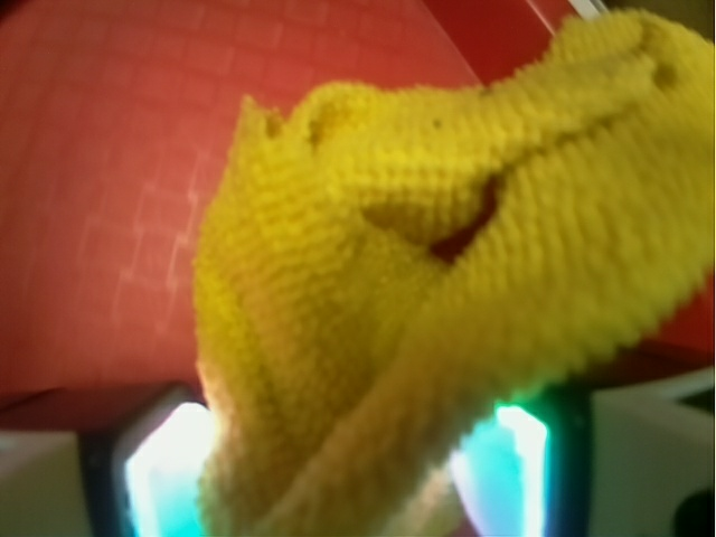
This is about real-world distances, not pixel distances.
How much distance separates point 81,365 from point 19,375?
15 mm

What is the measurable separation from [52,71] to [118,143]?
0.027 m

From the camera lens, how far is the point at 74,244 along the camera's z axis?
84 millimetres

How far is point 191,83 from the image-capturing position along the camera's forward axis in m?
0.091

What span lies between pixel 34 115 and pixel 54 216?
0.088ft

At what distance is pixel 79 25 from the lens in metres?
0.087

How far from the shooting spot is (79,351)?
0.082 m

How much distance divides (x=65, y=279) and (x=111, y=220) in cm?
1.7

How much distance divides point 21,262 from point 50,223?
0.012 meters

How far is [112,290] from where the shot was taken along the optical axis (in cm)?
8.5

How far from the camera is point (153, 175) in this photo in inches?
3.47

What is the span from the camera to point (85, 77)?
0.087 m

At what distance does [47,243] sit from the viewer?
8.3cm

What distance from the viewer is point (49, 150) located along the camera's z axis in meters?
0.084

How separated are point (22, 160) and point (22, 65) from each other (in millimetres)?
26

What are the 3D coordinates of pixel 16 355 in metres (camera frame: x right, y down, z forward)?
(-0.076, 0.019, 0.080)

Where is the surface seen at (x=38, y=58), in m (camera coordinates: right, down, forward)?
(-0.077, -0.055, 0.085)

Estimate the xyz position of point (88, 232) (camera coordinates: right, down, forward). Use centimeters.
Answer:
(-6.0, -1.0, 8.5)
